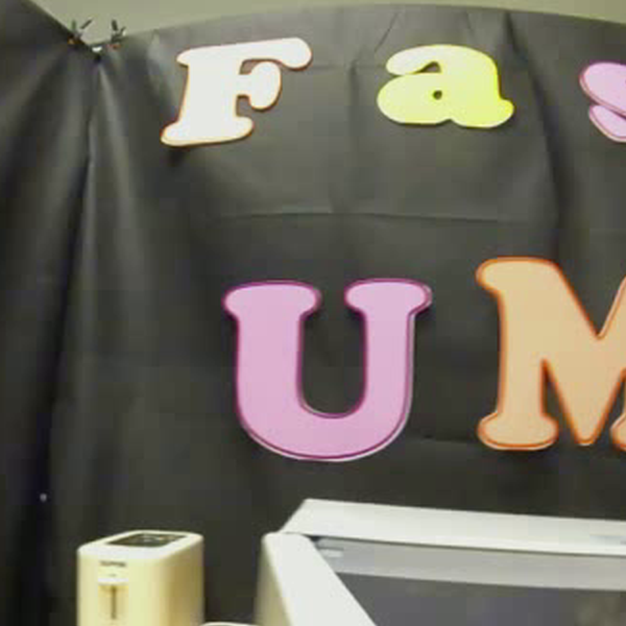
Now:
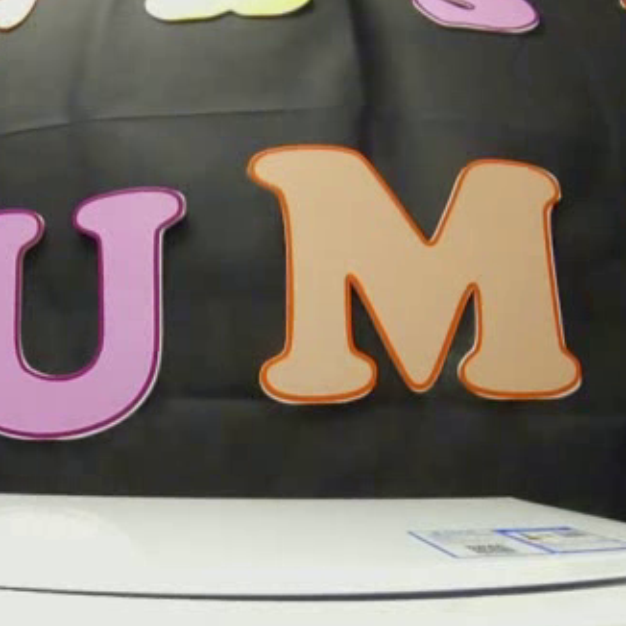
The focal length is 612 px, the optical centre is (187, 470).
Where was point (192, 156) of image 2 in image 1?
[431, 253]
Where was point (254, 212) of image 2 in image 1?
[477, 304]
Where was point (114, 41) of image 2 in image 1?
[358, 138]
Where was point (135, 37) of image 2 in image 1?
[375, 136]
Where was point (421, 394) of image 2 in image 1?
[586, 446]
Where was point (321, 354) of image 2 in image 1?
[521, 415]
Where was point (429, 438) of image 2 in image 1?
[589, 476]
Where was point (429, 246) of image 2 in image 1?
[598, 340]
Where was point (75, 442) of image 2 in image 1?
[340, 464]
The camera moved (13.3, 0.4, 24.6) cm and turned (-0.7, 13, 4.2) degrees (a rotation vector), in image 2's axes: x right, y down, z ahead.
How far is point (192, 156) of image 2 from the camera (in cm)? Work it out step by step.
Same point in image 1: (431, 253)
Lens distortion: too large to triangulate
Depth ≈ 56.9 cm
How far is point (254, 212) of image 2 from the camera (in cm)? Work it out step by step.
Same point in image 1: (477, 304)
Lens distortion: too large to triangulate
Depth ≈ 55.6 cm
